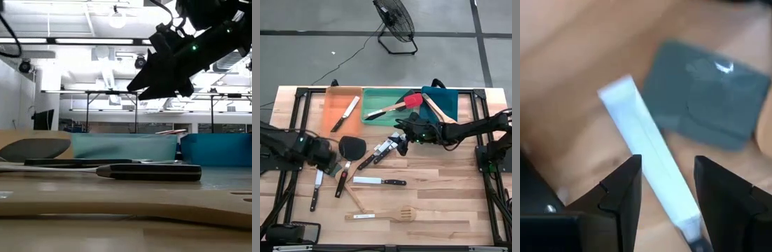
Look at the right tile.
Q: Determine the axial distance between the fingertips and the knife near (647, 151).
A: Approximately 75 mm.
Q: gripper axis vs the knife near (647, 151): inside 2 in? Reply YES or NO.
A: YES
